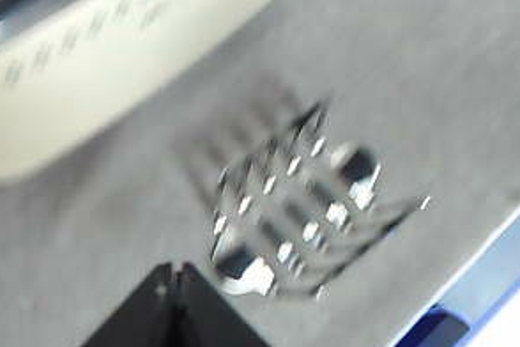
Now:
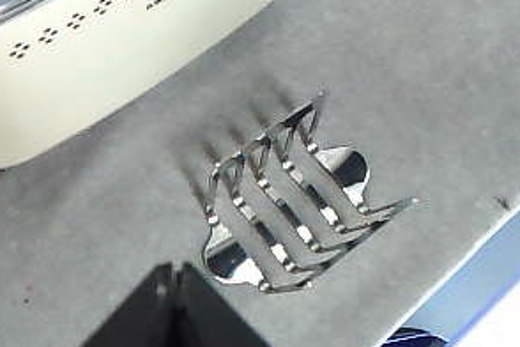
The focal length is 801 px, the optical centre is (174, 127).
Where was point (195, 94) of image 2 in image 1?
[196, 96]
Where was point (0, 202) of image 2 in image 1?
[3, 214]
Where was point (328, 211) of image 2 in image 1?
[336, 209]
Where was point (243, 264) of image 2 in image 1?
[251, 267]
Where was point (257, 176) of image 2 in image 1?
[263, 177]
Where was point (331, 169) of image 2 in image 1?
[339, 166]
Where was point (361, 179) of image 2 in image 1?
[370, 175]
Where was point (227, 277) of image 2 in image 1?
[235, 280]
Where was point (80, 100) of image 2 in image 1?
[79, 112]
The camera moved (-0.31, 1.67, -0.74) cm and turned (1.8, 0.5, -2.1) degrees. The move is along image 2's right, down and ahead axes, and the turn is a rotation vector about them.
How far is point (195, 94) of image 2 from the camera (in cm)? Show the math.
In image 1: (196, 96)
Lens distortion: small
With the camera's turn undone = (196, 96) rotated by (-1.8, -0.5, 2.1) degrees = (190, 122)
Parallax in y = 122 − 94 = 28 px
Pixels from centre = 122 − 127 = -5 px
Depth = (focal length × move down − pixels from centre × move ahead) / parallax = (801 × 1.67 − (-5) × (-0.74)) / 28 = (1337.67 − 3.7) / 28 = 1333.97 / 28 = 47.6 cm
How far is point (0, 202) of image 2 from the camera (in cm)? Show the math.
In image 1: (3, 214)
Lens distortion: small
With the camera's turn undone = (3, 214) rotated by (-1.8, -0.5, 2.1) degrees = (-9, 233)
Parallax in y = 233 − 202 = 31 px
Pixels from centre = 233 − 127 = 106 px
Depth = (focal length × move down − pixels from centre × move ahead) / parallax = (801 × 1.67 − 106 × (-0.74)) / 31 = (1337.67 − (-78.44)) / 31 = 1416.11 / 31 = 45.7 cm
